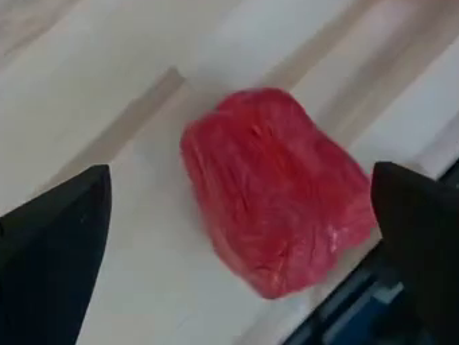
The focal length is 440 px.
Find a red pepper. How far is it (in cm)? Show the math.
Location: (276, 189)
Opposite edges: (202, 117), (336, 261)
Size in pixels = sqrt((336 - 202)^2 + (261 - 117)^2) = 197 px
Actual size ≈ 7.0 cm
Distance from the camera = focal length * actual size / size in pixels = 440 * 7.0 / 197 = 15.6 cm
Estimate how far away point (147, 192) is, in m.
0.188
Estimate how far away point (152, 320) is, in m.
0.198
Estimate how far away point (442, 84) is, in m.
0.223
